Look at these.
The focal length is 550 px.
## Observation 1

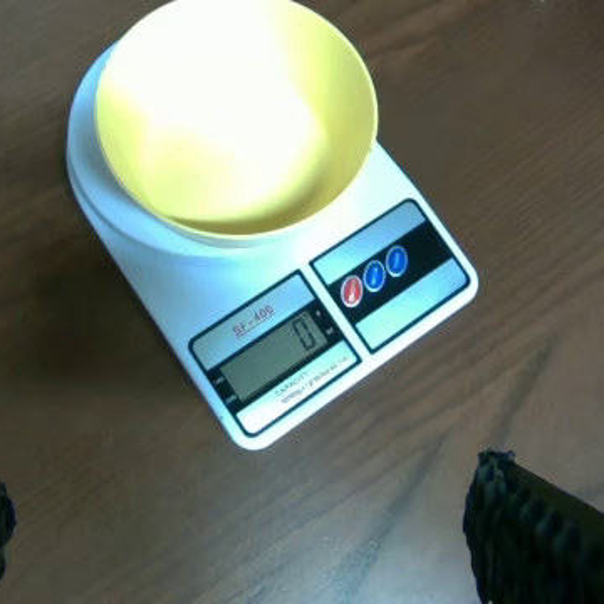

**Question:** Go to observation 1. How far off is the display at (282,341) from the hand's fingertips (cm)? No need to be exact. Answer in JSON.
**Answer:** {"value_cm": 17}

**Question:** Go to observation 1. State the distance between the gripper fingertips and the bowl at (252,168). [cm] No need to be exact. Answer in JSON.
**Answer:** {"value_cm": 20}

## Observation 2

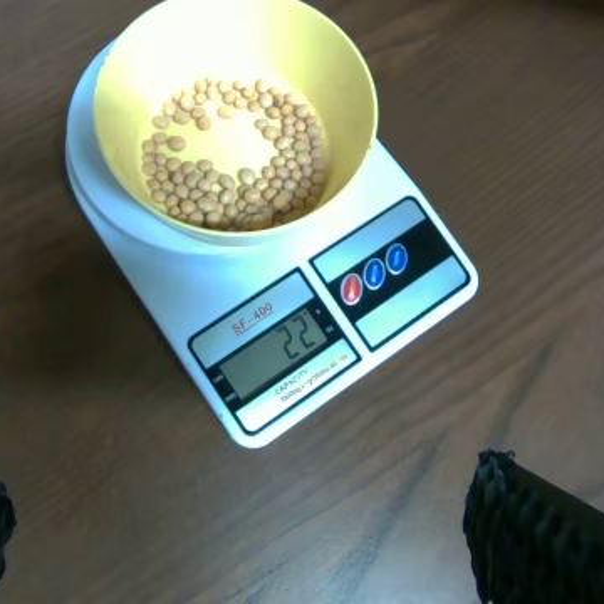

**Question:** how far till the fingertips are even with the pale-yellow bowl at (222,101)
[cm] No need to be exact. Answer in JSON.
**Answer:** {"value_cm": 22}

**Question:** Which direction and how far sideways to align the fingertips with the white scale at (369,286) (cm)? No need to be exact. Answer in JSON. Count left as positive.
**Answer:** {"left_cm": -7}

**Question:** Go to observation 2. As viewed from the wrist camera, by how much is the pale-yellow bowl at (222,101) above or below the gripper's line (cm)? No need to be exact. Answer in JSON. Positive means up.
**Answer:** {"up_cm": 4}

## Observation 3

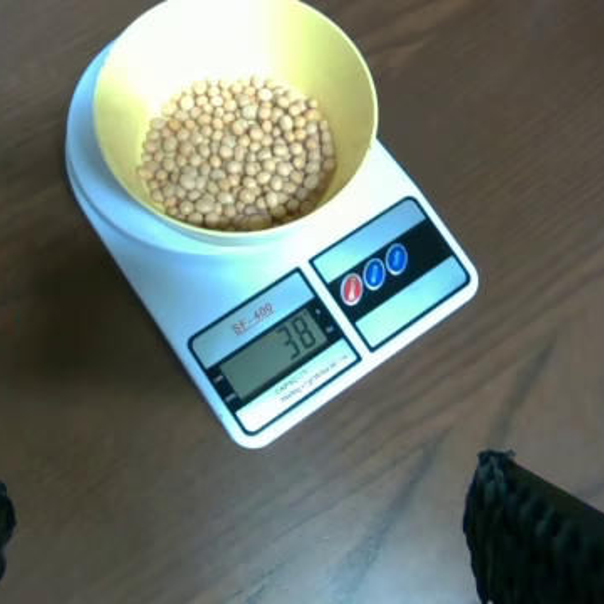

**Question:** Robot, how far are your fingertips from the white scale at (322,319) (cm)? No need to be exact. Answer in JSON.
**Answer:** {"value_cm": 18}

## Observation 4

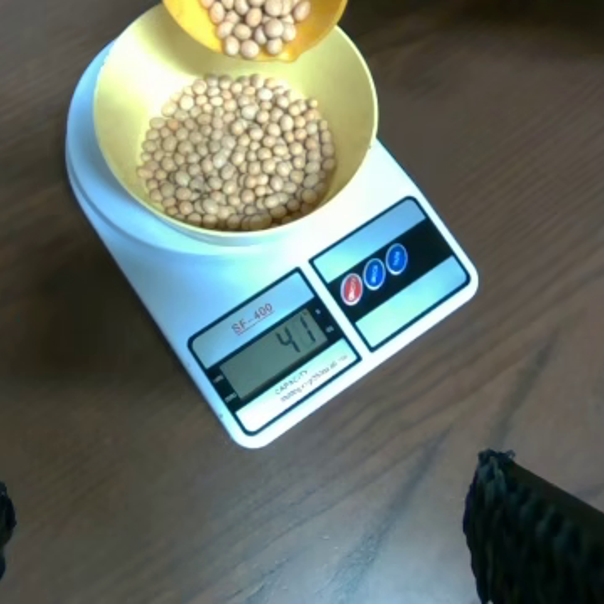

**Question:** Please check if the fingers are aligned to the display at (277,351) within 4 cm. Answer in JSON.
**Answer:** {"value": false}

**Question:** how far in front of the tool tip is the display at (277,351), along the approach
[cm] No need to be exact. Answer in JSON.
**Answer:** {"value_cm": 16}

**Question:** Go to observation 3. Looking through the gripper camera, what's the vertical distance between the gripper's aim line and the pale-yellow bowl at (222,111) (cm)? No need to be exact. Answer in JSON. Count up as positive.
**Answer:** {"up_cm": 4}

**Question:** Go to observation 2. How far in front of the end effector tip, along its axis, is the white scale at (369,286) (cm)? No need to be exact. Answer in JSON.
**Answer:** {"value_cm": 18}

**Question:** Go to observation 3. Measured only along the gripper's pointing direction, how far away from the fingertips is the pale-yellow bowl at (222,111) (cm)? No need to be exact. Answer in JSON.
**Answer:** {"value_cm": 21}

